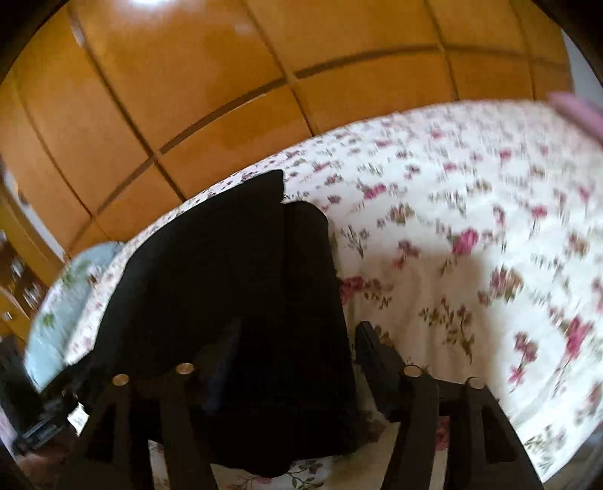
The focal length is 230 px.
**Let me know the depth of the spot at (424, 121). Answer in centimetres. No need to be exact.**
30 cm

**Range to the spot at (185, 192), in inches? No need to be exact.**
21 in

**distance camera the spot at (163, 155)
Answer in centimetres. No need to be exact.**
46 cm

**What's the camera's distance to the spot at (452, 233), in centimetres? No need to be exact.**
15 cm

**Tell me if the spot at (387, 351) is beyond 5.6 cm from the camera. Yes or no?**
yes

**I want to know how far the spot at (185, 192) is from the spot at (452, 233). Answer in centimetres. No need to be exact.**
60 cm

